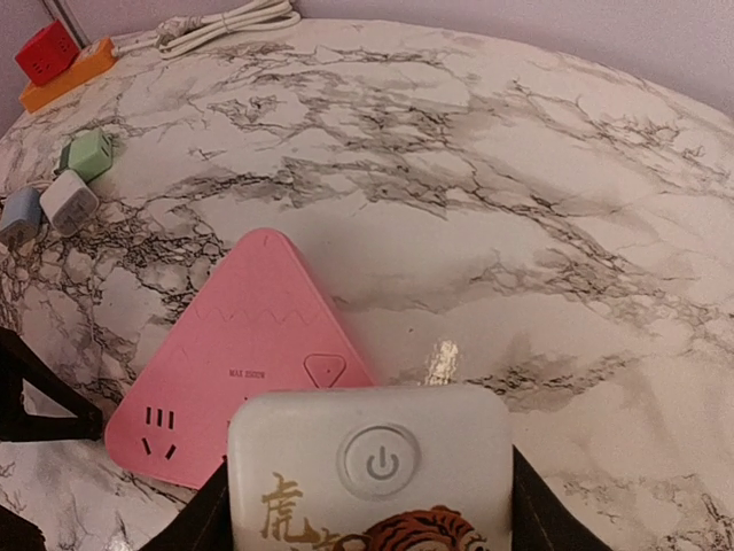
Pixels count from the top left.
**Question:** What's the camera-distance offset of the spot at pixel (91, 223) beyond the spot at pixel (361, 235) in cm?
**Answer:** 4.0

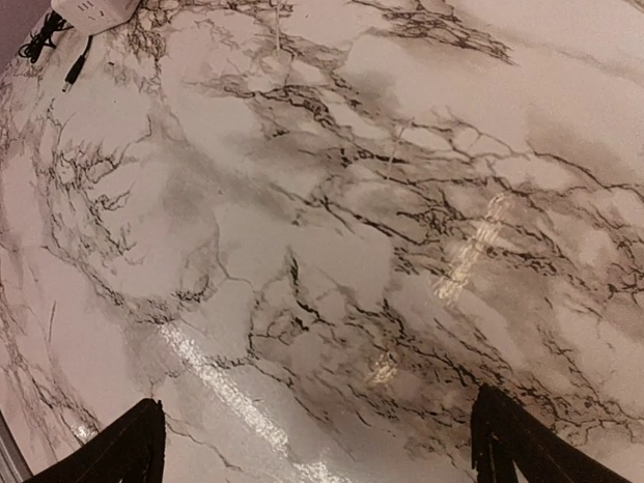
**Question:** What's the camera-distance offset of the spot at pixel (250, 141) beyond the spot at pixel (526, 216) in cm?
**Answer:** 3.9

